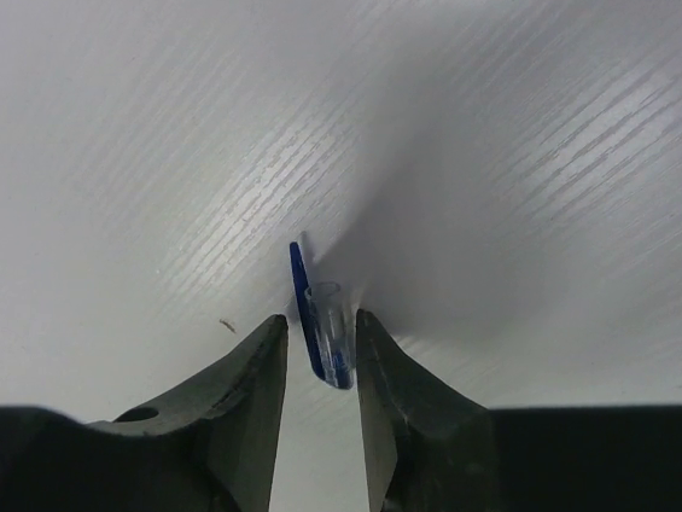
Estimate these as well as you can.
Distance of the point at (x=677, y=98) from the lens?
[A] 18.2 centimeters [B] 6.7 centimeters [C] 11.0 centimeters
[C] 11.0 centimeters

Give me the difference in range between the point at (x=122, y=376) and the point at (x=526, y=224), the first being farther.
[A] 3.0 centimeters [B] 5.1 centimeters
[B] 5.1 centimeters

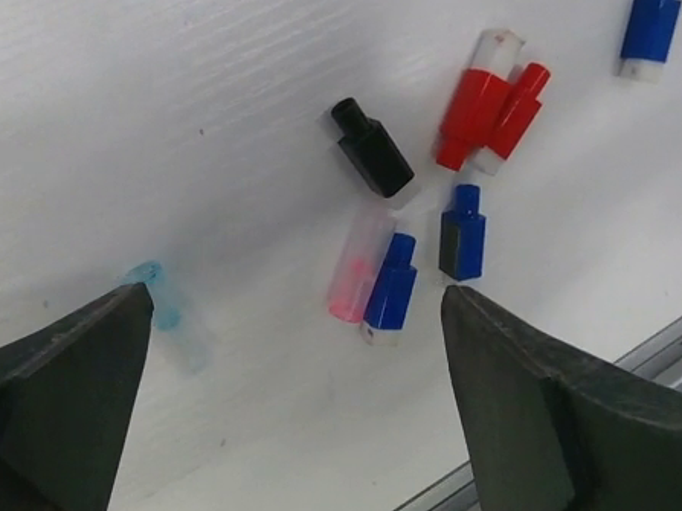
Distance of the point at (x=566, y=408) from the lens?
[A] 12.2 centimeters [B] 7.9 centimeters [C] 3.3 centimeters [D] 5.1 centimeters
[B] 7.9 centimeters

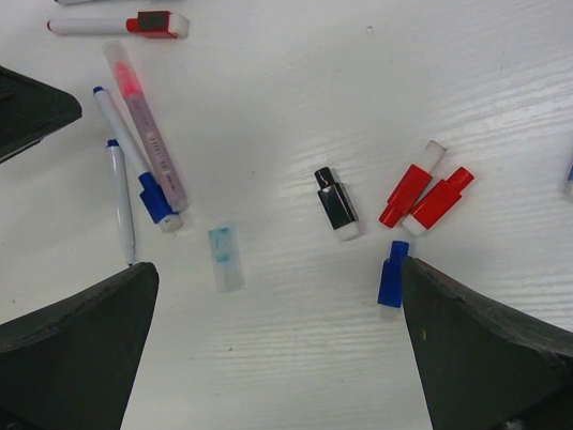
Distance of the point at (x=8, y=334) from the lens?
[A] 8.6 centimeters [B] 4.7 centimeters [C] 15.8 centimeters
[A] 8.6 centimeters

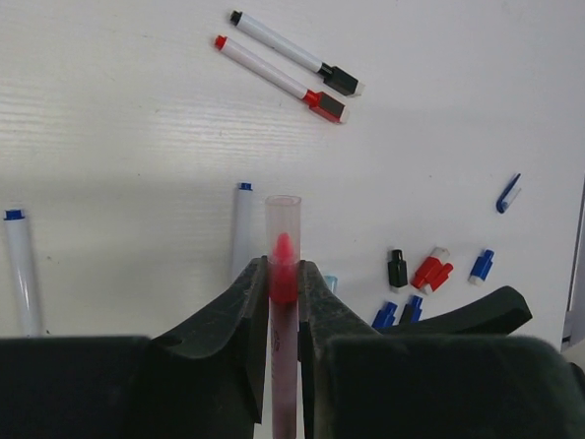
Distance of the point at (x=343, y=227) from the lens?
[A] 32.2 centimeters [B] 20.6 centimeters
[A] 32.2 centimeters

